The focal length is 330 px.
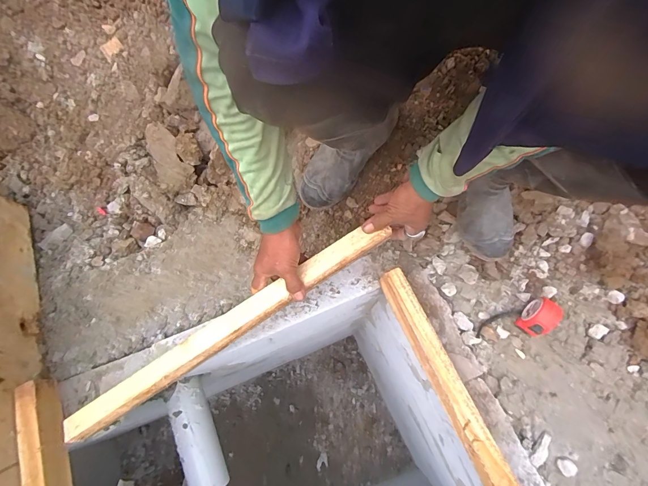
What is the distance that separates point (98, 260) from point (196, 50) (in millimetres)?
561

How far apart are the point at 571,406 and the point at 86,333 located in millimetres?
879

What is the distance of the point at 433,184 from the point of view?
43.1 cm

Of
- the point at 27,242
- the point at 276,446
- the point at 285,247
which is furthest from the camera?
the point at 276,446

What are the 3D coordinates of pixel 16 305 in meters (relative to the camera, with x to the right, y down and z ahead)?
(-0.567, 0.114, 0.601)

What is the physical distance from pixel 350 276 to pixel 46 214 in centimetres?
70.3

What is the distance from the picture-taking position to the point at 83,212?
716mm

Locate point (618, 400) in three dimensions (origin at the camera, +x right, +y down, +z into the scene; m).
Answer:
(0.492, 0.263, 0.544)

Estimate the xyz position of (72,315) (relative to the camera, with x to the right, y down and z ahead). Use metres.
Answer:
(-0.489, 0.140, 0.633)

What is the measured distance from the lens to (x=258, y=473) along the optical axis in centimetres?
175.0

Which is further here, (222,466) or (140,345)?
(222,466)

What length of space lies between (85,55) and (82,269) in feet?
1.598

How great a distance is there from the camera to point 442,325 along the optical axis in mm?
604

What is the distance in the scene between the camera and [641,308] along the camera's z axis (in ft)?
1.842

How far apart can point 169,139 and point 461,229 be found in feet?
1.992

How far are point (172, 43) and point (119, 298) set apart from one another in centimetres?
55.7

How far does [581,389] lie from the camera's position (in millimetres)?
558

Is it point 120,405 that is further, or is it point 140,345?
point 140,345

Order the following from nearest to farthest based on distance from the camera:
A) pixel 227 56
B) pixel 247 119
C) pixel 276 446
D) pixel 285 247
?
pixel 227 56 < pixel 247 119 < pixel 285 247 < pixel 276 446

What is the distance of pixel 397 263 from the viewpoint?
65.3 centimetres

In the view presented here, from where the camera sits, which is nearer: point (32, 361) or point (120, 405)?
point (120, 405)

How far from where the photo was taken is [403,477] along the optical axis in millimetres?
1725

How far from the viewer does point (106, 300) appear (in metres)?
0.647
